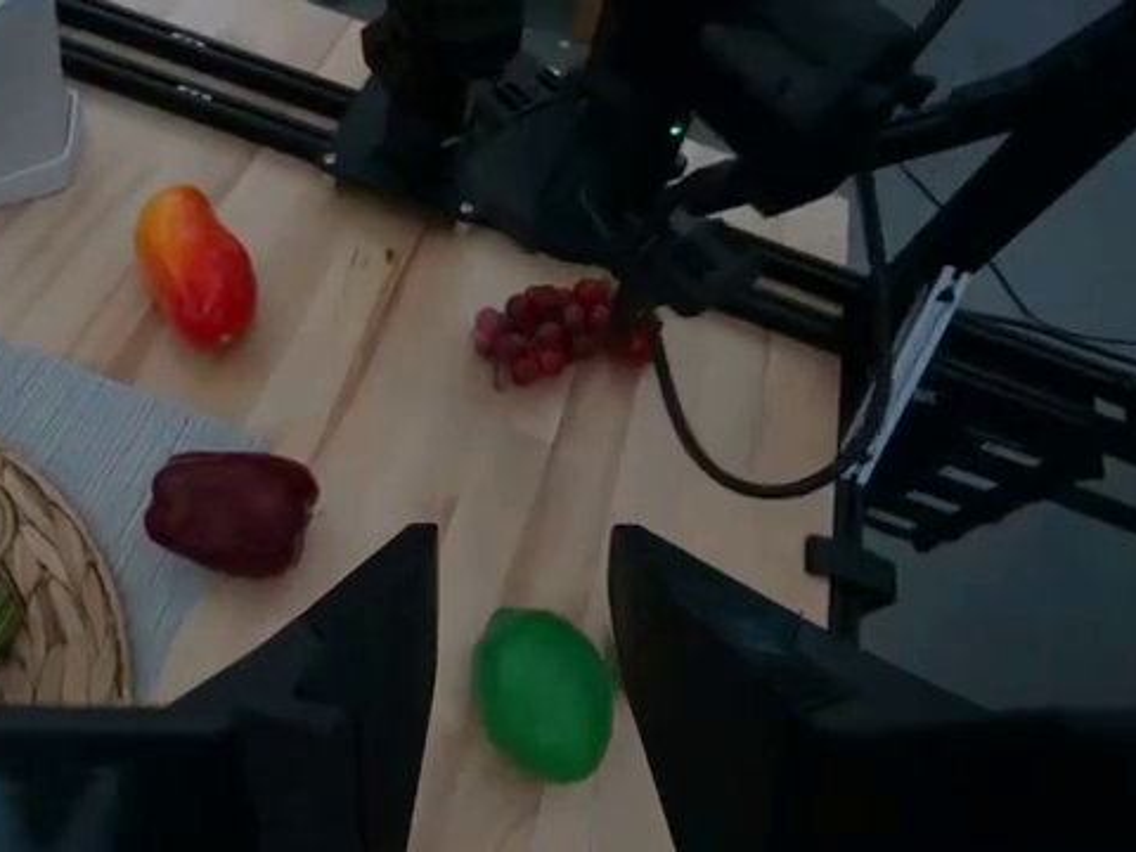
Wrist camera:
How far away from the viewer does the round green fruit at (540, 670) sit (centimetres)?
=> 37.3 centimetres.
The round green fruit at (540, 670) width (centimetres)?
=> 6.8 centimetres.
